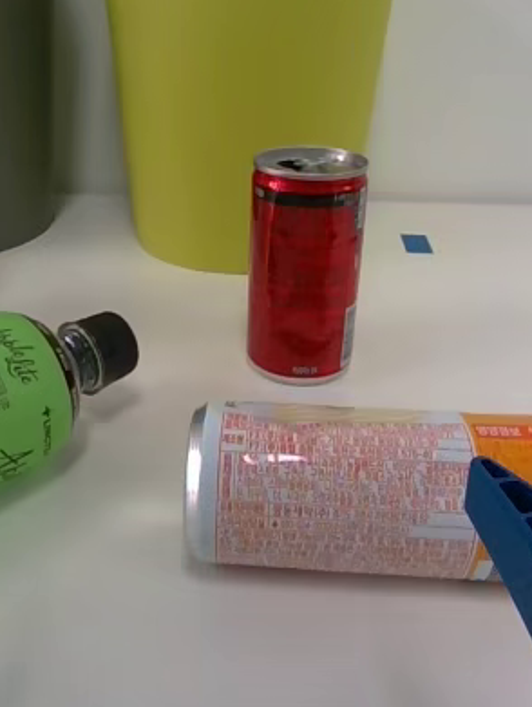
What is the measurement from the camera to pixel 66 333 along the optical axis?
11.34 inches

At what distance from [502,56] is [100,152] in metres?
0.337

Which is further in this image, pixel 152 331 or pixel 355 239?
pixel 152 331

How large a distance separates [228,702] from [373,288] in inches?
11.51

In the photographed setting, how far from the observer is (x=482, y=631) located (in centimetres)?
23.1

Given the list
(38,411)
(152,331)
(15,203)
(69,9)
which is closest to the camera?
(38,411)

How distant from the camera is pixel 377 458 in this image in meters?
0.222

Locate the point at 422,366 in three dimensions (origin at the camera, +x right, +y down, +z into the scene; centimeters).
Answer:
(7.9, 0.5, 37.0)

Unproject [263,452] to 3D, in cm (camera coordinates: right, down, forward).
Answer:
(-0.1, 3.0, 22.1)

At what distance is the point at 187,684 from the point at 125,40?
0.355 metres

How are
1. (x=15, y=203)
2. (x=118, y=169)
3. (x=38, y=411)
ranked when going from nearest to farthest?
(x=38, y=411) → (x=15, y=203) → (x=118, y=169)

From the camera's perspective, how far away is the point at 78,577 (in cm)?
23.9

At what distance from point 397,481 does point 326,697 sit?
62 mm

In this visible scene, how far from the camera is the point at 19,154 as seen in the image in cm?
46.1

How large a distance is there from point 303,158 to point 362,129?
0.158 meters

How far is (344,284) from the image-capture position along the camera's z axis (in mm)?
327

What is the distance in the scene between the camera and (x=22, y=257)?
0.475 m

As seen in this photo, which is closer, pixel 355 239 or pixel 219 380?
pixel 355 239

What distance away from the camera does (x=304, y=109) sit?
1.366 feet

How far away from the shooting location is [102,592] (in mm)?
234

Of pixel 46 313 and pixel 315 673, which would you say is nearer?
pixel 315 673

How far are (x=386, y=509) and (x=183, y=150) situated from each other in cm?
28.2

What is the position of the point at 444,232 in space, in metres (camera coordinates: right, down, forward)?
(0.135, -0.093, 0.547)
